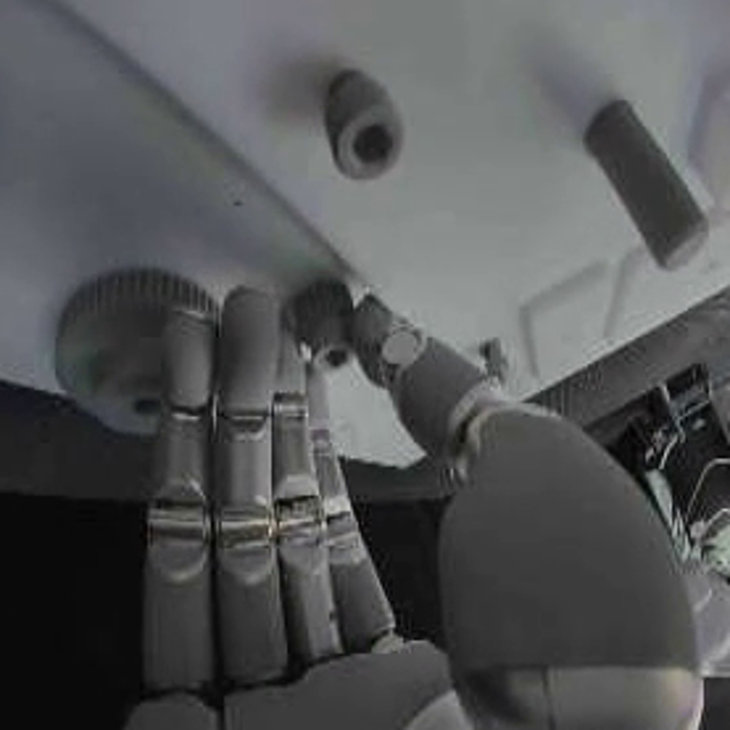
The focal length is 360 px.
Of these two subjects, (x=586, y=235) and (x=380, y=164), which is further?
(x=586, y=235)

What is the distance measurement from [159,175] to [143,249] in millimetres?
21

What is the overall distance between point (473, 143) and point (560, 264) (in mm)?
91

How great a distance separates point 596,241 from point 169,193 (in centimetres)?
16.0

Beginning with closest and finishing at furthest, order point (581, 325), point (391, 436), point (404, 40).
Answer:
1. point (404, 40)
2. point (581, 325)
3. point (391, 436)

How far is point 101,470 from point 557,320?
277 mm

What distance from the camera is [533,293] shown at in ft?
0.54

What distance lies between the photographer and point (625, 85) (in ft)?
0.23

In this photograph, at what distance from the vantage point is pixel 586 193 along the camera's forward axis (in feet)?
0.35

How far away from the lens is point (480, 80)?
6.7 cm

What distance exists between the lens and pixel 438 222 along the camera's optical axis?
103mm

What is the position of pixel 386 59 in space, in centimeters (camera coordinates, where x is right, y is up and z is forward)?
(0.3, 4.8, 6.1)

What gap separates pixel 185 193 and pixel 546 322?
175 mm

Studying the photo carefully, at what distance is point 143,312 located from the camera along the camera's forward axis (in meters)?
0.10

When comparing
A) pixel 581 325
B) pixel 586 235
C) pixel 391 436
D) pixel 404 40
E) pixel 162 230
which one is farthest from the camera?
pixel 391 436

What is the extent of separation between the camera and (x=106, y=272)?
0.09m

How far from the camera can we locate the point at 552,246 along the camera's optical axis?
13.2 cm

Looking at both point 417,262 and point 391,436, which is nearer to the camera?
point 417,262

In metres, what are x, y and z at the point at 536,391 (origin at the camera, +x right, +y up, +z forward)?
(0.162, -0.016, 0.311)

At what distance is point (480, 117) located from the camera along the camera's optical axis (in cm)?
7.5

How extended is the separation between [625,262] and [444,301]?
0.355ft

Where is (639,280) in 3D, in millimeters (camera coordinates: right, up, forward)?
(163, 48, 175)
